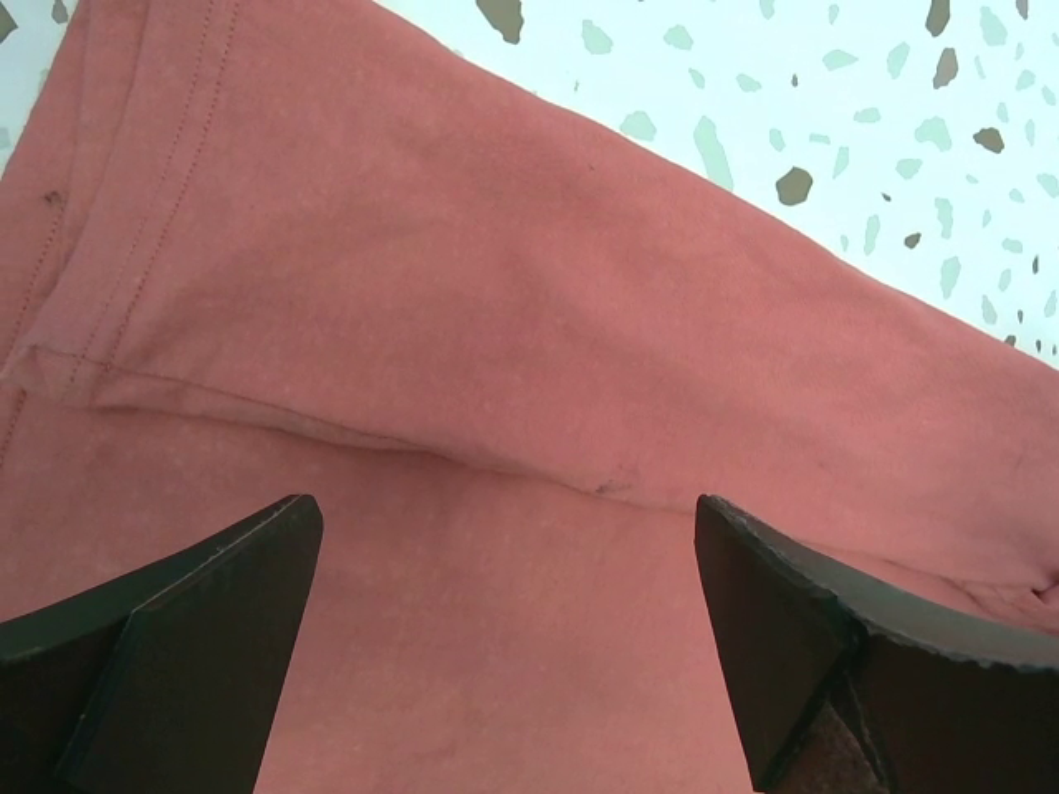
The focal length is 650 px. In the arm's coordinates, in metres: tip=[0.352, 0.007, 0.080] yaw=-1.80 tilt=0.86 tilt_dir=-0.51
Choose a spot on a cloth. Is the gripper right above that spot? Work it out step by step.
Cloth: pixel (321, 263)
Spot straight below the gripper: (446, 471)
Offset right in the picture ≈ -0.040 m
Offset up in the picture ≈ 0.066 m
Picture right, in the arm's axes = (cos(yaw), sin(yaw)) = (cos(-1.80), sin(-1.80)) = (-0.227, -0.974)
Picture up, in the arm's axes = (-sin(yaw), cos(yaw)) = (0.974, -0.227)
Move = offset right · picture right + offset up · picture up = -0.040 · (-0.227, -0.974) + 0.066 · (0.974, -0.227) = (0.073, 0.024) m
New position = tip + move = (0.352, 0.007) + (0.073, 0.024) = (0.425, 0.031) m
Length of the move = √(0.073² + 0.024²) = 0.077 m
Lined up (within 0.02 m)? 0.077 ≥ 0.02, so no
